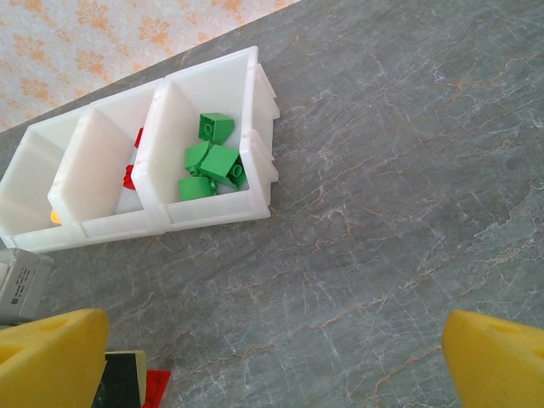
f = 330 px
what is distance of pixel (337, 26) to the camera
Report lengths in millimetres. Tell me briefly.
About 442 millimetres.
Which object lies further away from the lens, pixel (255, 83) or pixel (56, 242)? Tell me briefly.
Pixel (56, 242) is the more distant one.
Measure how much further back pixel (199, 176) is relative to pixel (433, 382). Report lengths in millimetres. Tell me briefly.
149 millimetres, approximately.
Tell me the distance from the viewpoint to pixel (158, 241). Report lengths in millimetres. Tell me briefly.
Estimated at 384 millimetres.
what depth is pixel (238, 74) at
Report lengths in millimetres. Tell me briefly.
372 millimetres or so.
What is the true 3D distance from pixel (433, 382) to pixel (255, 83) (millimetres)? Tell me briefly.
They're about 293 millimetres apart.
